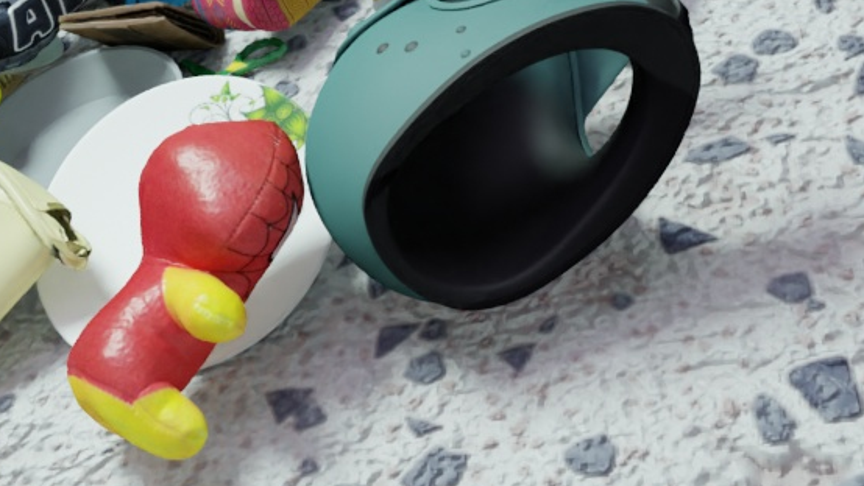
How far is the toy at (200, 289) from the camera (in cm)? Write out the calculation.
Edge pixels: (256, 120), (123, 439)
Physical size ≈ 21.3 cm
Apparent size = √((256 − 123)² + (439 − 120)²) = 346 px
Focal length ≈ 1430 px
Distance from the camera = focal length × physical size ÷ apparent size = 1430 × 21.3 ÷ 346 = 88.0 cm
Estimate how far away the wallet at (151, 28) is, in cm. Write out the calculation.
Edge pixels: (60, 19), (224, 36)
Physical size ≈ 13.7 cm
Apparent size = √((224 − 60)² + (36 − 19)²) = 165 px
Distance from the camera = focal length × physical size ÷ apparent size = 1430 × 13.7 ÷ 165 = 118.7 cm
